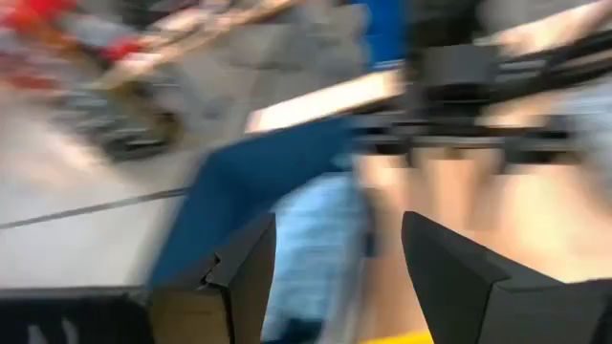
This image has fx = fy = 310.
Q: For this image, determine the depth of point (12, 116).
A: ~3.453 m.
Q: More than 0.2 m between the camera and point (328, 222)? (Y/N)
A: Y.
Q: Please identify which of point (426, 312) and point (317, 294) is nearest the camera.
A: Point (426, 312).
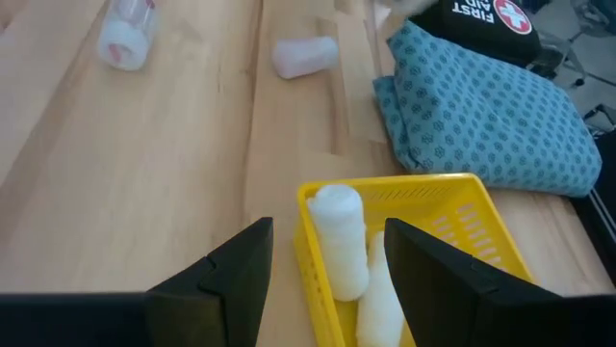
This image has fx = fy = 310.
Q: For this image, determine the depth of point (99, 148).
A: ~0.207 m.
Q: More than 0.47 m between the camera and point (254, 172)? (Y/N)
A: N.
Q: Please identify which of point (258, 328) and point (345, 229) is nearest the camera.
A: Point (258, 328).
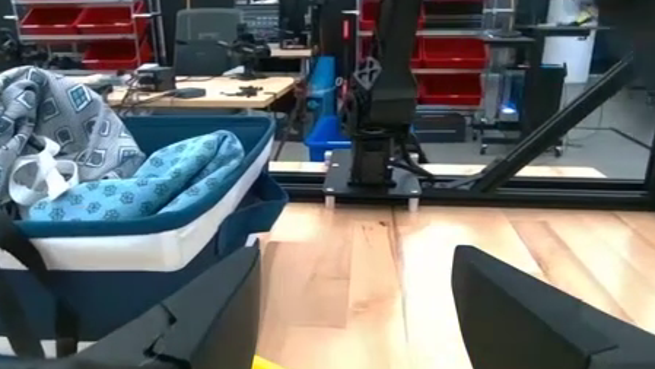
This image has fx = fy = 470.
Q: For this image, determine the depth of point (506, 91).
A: ~3.671 m.
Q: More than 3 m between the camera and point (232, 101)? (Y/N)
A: N.
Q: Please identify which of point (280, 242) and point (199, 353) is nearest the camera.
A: Point (199, 353).
